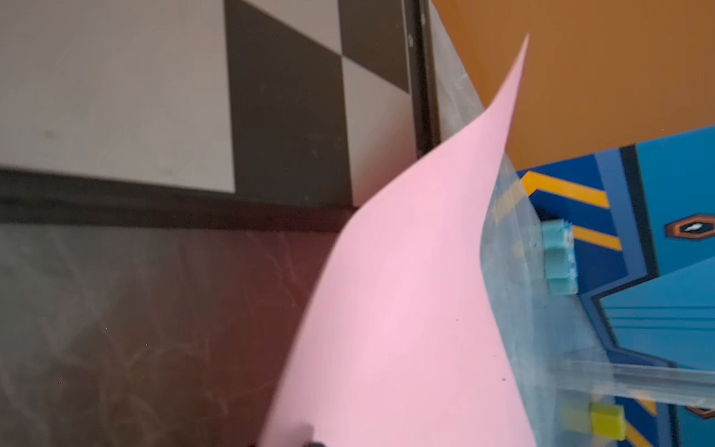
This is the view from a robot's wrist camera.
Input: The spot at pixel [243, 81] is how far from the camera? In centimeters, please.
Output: Approximately 6.9 centimeters.
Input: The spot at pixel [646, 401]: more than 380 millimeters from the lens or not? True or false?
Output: True.
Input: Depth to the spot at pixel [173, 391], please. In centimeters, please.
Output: 8.3 centimeters from the camera.
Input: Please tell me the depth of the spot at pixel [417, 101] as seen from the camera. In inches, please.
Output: It's about 5.1 inches away.
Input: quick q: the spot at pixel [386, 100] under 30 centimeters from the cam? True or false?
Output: True.
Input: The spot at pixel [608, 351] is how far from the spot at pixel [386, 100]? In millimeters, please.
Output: Around 793 millimeters.
